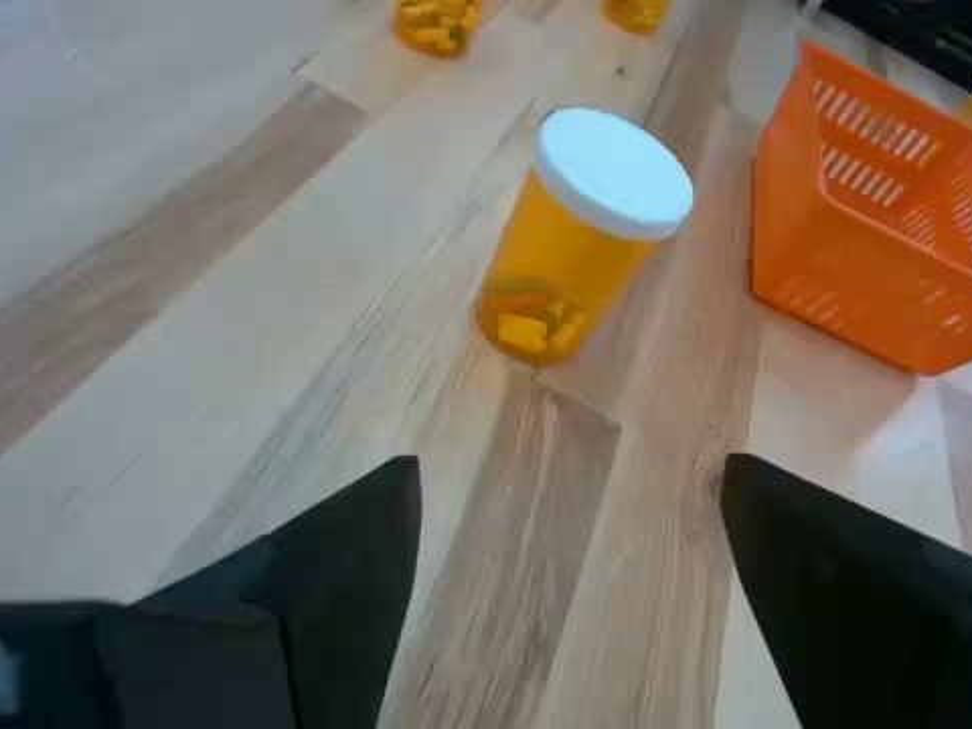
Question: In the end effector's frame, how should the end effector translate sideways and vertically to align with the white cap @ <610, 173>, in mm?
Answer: You'd move 13 mm right and 46 mm up.

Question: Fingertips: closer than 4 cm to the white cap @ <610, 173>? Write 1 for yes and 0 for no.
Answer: 0

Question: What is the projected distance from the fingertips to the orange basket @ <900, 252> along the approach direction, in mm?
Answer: The orange basket @ <900, 252> is 138 mm ahead.

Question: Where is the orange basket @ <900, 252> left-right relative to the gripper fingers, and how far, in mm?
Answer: About 126 mm right.

